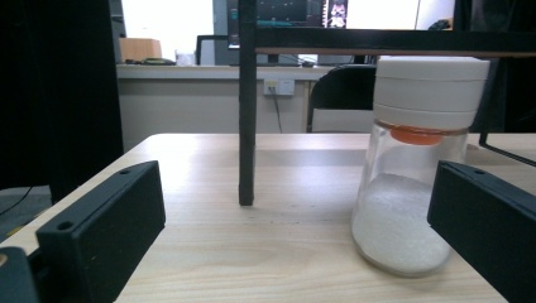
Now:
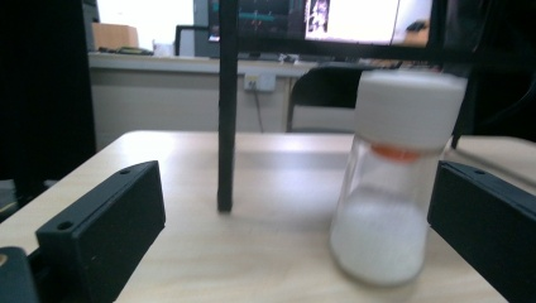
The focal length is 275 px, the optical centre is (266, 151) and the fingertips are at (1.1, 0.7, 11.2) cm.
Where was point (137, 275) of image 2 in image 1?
[160, 261]
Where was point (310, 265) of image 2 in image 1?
[332, 254]
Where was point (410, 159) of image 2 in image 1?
[432, 142]
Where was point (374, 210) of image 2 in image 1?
[397, 194]
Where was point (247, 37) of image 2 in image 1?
[265, 29]
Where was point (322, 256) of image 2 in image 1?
[345, 246]
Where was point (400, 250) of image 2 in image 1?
[424, 236]
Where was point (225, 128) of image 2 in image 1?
[245, 125]
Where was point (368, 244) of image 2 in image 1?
[389, 229]
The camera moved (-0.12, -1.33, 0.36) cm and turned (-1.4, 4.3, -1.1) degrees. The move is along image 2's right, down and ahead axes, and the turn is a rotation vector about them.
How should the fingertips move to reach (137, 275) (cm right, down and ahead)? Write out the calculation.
Match in image 1: (160, 261)
Lens distortion: small
Corrected for the turn = (160, 261) rotated by (1.4, -4.3, 1.1) degrees = (135, 254)
Shift in y = 254 − 275 = -21 px
Pixels from centre = 254 − 151 = 103 px
Depth = (focal length × move down − pixels from centre × move ahead) / shift = (275 × (-1.33) − 103 × 0.36) / (-21) = (-365.75 − 37.08) / (-21) = -402.83 / (-21) = 19.2 cm
Right of the camera ≈ -9.1 cm
Down from the camera ≈ 8.8 cm
From the fingertips = (right, down, depth) − fingertips = (-9.1, 8.8, 19.2) − (1.1, 0.7, 11.2) = (-10.2, 8.1, 8.0) cm
Between the fingers? no
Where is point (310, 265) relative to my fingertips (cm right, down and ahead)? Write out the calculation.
Match in image 1: (332, 254)
Lens distortion: small
Corrected for the turn = (332, 254) rotated by (1.4, -4.3, 1.1) degrees = (308, 246)
Shift in y = 246 − 265 = -19 px
Pixels from centre = 246 − 151 = 95 px
Depth = (focal length × move down − pixels from centre × move ahead) / shift = (275 × (-1.33) − 95 × 0.36) / (-19) = (-365.75 − 34.2) / (-19) = -399.95 / (-19) = 21.1 cm
Right of the camera ≈ 3.4 cm
Down from the camera ≈ 8.9 cm
From the fingertips = (right, down, depth) − fingertips = (3.4, 8.9, 21.1) − (1.1, 0.7, 11.2) = (2.3, 8.2, 9.9) cm
Between the fingers? no
